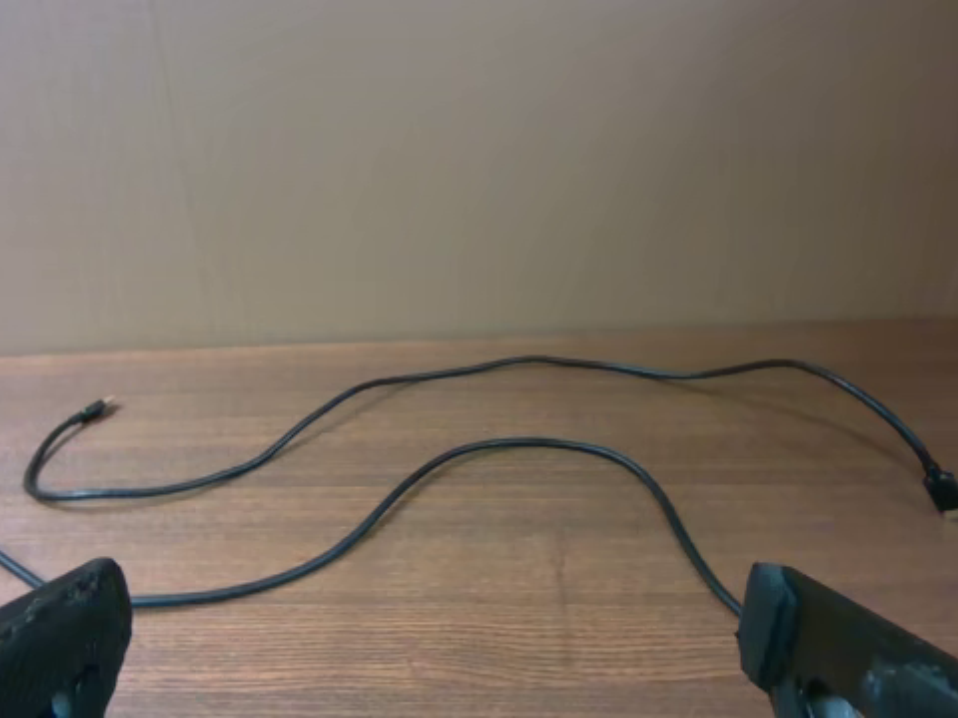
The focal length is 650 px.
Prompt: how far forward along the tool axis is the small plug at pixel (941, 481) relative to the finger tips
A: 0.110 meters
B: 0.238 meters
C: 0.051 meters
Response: B: 0.238 meters

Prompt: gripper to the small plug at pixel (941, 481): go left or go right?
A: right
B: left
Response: A: right

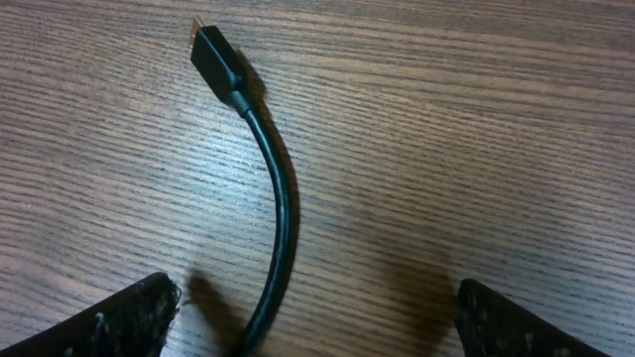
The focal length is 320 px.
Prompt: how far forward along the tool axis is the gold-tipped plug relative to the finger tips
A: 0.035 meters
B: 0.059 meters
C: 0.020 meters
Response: B: 0.059 meters

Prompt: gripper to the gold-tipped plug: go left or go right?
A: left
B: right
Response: A: left

